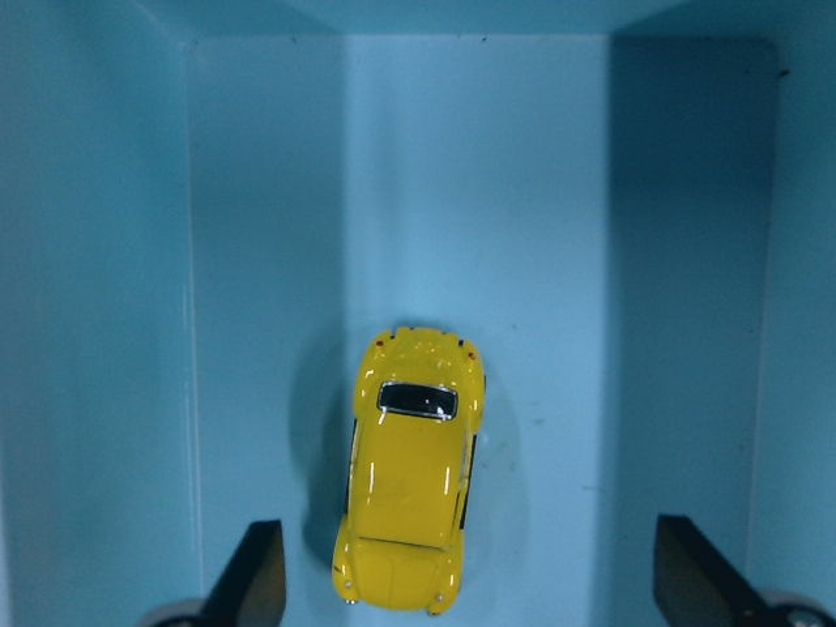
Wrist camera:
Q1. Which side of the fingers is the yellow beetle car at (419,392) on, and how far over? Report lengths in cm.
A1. left 1.3 centimetres

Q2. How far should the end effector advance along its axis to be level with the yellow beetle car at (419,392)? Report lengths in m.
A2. 0.046 metres

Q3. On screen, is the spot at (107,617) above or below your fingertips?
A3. below

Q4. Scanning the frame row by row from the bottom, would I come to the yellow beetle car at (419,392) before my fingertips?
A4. no

